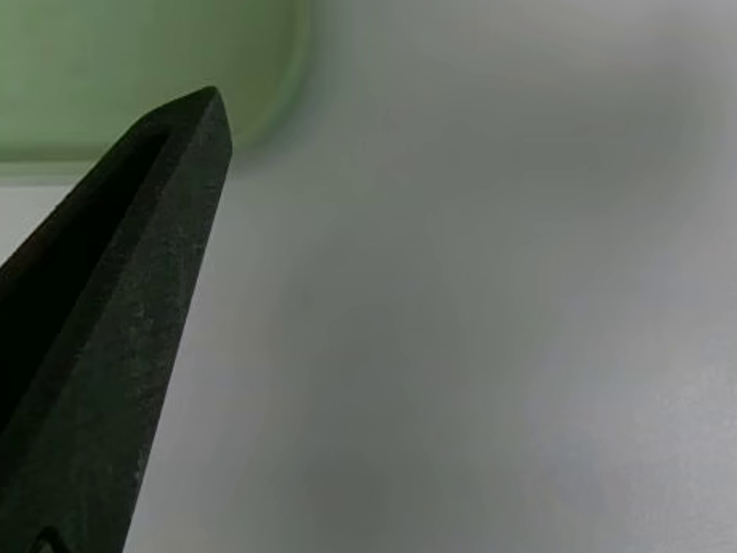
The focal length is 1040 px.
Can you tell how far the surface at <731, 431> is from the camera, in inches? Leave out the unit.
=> 9.3
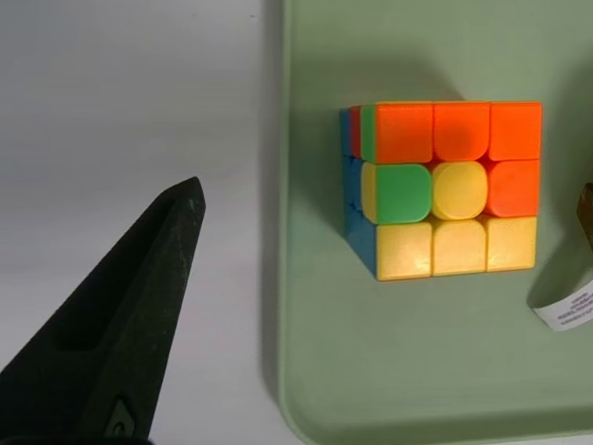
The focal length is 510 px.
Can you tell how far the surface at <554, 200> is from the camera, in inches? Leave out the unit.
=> 8.6
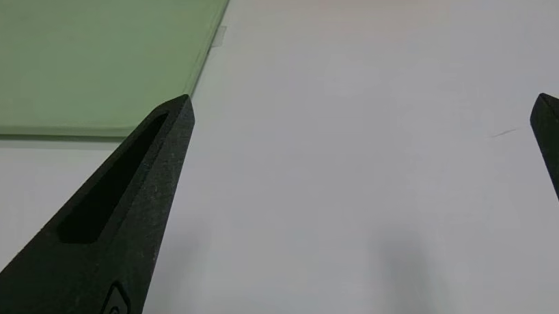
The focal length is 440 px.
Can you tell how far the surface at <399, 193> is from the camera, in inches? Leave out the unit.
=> 9.0
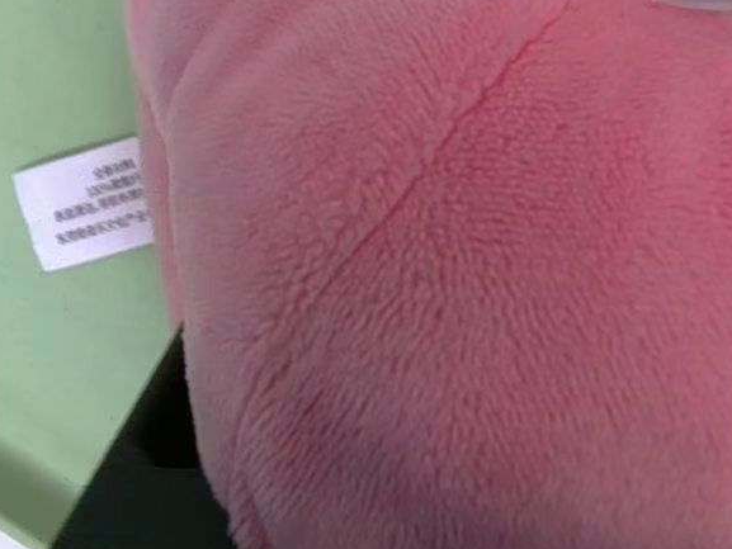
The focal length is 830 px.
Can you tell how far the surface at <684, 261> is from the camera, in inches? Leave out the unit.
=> 2.6
